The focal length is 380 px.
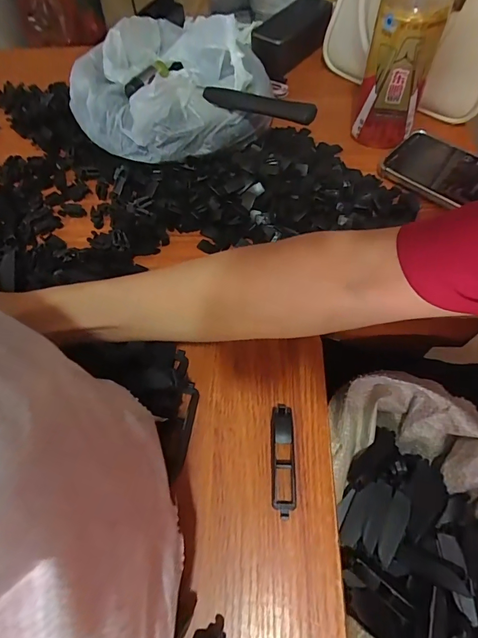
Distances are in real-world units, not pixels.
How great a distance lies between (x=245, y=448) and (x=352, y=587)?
204mm

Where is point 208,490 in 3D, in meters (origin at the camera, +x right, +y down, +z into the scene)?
(-0.023, 0.128, 0.291)

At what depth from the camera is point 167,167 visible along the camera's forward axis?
42.1cm

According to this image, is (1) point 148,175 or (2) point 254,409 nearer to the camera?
(2) point 254,409

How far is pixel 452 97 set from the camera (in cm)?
43.0

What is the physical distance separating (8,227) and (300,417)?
0.362 metres

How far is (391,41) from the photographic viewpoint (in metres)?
0.353

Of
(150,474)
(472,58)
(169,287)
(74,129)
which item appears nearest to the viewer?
(150,474)

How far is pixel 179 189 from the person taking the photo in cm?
40.9

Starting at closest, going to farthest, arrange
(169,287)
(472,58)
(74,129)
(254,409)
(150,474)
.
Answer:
(150,474)
(169,287)
(254,409)
(472,58)
(74,129)

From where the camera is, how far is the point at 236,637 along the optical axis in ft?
0.840

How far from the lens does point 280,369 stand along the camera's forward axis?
0.331m

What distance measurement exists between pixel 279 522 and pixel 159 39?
0.582 m

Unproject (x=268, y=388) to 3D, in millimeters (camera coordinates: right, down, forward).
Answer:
(25, 58, 326)

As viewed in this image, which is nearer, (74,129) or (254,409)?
(254,409)

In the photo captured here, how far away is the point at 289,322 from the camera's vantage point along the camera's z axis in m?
0.262

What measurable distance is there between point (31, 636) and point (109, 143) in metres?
0.445

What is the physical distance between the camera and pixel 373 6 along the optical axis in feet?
1.402

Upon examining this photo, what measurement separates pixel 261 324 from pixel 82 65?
0.417 meters

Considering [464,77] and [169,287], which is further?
[464,77]

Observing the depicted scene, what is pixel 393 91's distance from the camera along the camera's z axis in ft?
1.273

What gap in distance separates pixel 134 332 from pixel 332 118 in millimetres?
407

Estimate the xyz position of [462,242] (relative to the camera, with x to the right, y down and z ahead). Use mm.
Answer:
(115, -39, 195)
